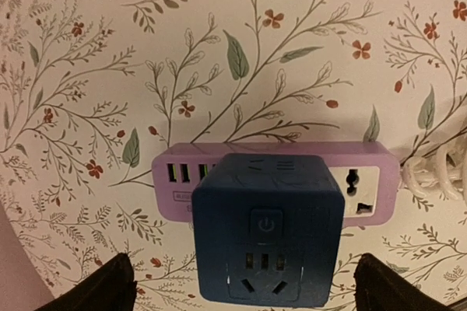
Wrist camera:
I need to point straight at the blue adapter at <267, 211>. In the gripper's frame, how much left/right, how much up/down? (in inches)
right 0.3 in and up 0.8 in
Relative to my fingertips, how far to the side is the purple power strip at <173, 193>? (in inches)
left 1.8 in
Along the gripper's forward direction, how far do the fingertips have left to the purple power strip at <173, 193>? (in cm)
7.5 cm
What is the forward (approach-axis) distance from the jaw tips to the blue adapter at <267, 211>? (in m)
0.014 m
